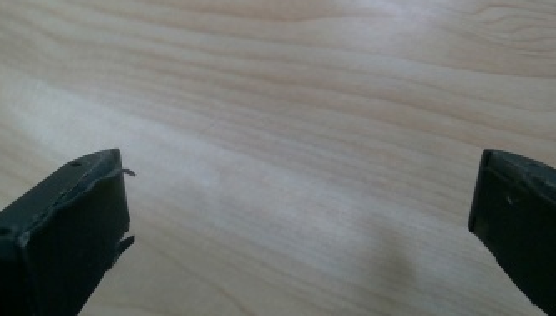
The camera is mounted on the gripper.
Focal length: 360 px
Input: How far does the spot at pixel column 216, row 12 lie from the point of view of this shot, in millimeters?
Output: 150
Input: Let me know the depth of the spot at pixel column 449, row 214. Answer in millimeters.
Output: 126
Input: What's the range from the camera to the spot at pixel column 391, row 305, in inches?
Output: 4.4
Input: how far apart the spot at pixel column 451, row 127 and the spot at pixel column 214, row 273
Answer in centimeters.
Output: 10.1
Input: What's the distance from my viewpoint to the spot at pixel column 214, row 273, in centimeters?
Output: 11.1
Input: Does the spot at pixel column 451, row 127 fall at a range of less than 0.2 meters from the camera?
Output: yes
